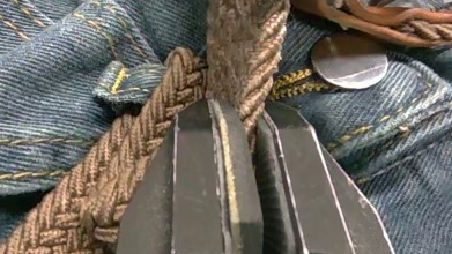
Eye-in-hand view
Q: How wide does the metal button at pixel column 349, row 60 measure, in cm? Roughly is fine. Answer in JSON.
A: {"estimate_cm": 2}
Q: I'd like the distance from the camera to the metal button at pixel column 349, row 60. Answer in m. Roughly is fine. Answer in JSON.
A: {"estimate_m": 0.10}
